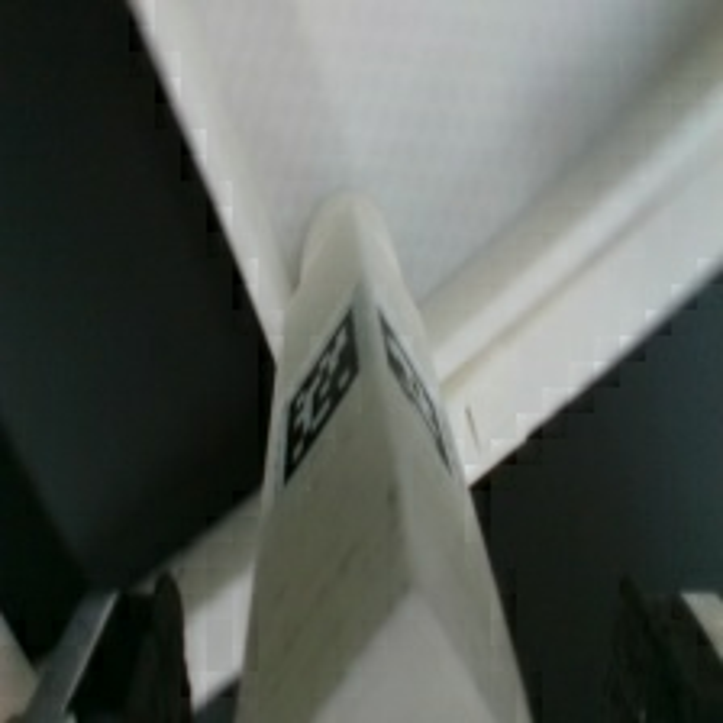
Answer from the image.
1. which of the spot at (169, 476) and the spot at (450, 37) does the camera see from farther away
The spot at (169, 476)
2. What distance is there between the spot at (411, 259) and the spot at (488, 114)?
3.7 centimetres
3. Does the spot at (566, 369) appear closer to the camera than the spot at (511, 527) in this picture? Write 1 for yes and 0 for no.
1
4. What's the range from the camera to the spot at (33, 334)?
17.7 centimetres
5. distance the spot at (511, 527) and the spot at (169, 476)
13.8 centimetres
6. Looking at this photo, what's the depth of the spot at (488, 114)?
16.9 centimetres
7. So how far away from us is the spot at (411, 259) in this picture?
17.7 centimetres
